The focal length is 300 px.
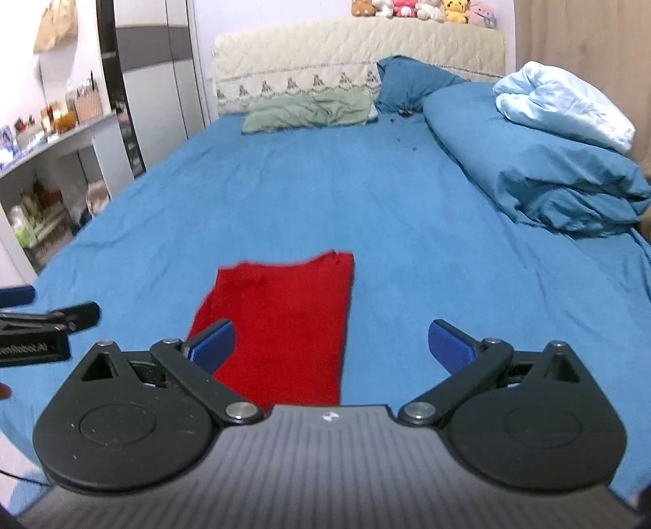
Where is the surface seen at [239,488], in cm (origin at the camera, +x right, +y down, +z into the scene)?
(-1.5, 3.7, 3.8)

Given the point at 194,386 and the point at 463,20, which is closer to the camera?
the point at 194,386

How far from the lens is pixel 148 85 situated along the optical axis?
1.231 m

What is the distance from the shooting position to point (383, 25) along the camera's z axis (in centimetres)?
134.1

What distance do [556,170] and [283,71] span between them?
5.054 feet

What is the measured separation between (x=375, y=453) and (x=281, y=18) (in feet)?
6.929

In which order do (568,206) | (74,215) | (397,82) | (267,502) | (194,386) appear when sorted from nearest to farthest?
(267,502) → (194,386) → (568,206) → (74,215) → (397,82)

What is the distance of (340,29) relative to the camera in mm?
1378

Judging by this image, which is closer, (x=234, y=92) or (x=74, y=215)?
(x=74, y=215)

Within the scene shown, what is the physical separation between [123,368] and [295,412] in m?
0.053

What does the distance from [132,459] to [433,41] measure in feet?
6.396

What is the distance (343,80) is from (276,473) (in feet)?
5.902

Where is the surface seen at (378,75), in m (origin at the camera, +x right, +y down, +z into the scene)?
(0.279, -1.040, 1.468)

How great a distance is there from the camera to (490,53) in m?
1.310

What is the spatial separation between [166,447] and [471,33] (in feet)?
6.736

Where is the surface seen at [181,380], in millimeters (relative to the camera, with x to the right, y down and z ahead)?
(-38, 31, 68)

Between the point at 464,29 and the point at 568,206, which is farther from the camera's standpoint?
the point at 464,29

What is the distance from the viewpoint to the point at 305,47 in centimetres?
143.7

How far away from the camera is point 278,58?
4.841ft

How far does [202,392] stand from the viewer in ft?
0.212

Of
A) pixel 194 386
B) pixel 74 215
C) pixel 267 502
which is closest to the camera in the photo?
pixel 267 502

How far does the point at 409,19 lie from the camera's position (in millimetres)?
1304

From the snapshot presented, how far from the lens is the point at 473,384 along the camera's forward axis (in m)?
0.066
